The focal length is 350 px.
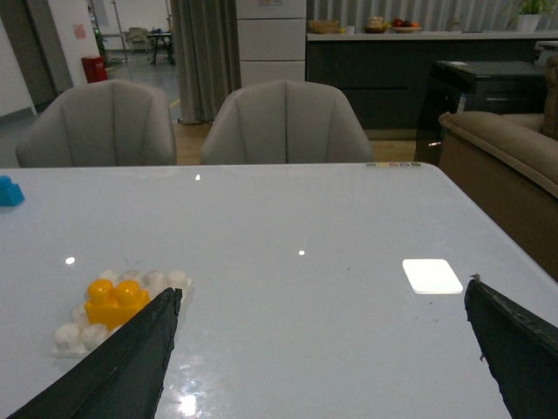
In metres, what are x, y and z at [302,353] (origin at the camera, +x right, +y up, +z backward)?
(0.026, -0.159, -0.397)

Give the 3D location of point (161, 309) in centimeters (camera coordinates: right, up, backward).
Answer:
(-3.0, -2.4, -8.8)

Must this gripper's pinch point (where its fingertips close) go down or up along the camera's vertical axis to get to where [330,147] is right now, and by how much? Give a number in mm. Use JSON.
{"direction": "up", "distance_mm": 209}

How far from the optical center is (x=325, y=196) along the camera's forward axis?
73.7cm

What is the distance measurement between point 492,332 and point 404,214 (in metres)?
0.61

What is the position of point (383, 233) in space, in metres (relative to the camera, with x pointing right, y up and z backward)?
(0.183, -0.035, -0.611)

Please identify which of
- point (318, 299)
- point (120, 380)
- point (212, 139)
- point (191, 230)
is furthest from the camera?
point (212, 139)

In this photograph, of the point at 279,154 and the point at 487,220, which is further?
the point at 279,154

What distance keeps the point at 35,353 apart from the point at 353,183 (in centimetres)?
64.1

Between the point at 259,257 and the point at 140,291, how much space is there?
200 millimetres

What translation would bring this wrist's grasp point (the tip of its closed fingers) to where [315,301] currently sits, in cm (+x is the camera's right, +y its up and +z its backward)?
(4.0, -9.5, -36.7)

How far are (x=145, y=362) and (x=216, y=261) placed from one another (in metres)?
0.47

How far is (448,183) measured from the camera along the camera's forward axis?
0.78 m

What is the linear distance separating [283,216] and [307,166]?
25.6 centimetres

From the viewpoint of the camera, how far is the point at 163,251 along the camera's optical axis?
0.57 meters

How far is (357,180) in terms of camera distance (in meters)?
0.81

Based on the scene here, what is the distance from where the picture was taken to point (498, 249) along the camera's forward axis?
0.56 metres

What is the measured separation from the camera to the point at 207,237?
1.995 ft

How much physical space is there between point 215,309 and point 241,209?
10.76 inches

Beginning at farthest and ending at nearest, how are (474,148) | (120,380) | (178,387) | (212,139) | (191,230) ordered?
(474,148) → (212,139) → (191,230) → (178,387) → (120,380)

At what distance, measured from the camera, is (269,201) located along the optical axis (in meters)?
0.72

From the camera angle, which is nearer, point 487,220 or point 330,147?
point 487,220

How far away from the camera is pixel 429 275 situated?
1.676 ft

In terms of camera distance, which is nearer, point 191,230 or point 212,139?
point 191,230

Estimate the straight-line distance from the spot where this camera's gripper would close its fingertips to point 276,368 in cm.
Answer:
31.5

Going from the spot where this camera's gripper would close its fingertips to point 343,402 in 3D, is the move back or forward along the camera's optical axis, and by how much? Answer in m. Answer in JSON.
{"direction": "forward", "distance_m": 0.245}

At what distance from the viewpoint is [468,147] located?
1423 millimetres
